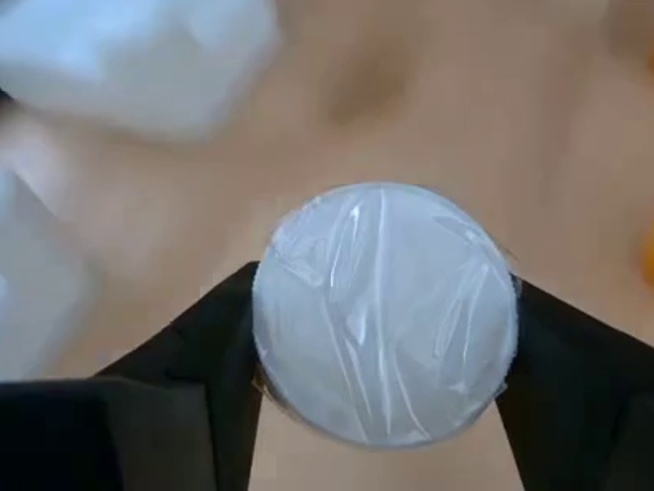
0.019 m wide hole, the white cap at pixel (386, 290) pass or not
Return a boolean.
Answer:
False
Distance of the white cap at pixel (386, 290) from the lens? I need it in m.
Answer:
0.09 m
